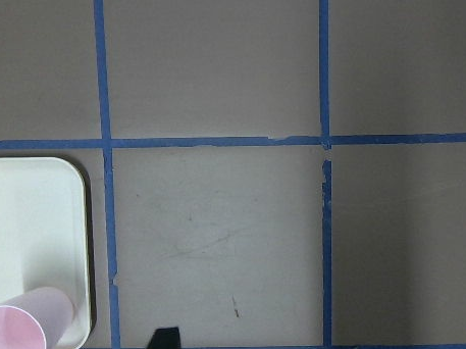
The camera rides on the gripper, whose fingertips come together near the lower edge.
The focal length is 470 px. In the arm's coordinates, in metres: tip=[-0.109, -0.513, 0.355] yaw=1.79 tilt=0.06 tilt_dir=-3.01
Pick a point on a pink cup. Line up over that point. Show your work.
Pink cup: pixel (14, 334)
Going straight down, the gripper lands at: (298, 199)
Gap right in the image ≈ -0.289 m
Gap up in the image ≈ -0.125 m
Image right, in the arm's axes = (cos(yaw), sin(yaw)) = (cos(1.79), sin(1.79)) = (-0.217, 0.976)
Image up, in the arm's axes = (-sin(yaw), cos(yaw)) = (-0.976, -0.217)
Move = gap right × image right + gap up × image up = -0.289 × (-0.217, 0.976) + (-0.125) × (-0.976, -0.217) = (0.185, -0.255) m
New position = tip + move = (-0.109, -0.513) + (0.185, -0.255) = (0.076, -0.768) m
Length of the move = √(0.185² + (-0.255)²) = 0.315 m
Lined up before moving (within 0.02 m)? 0.315 ≥ 0.02, so no
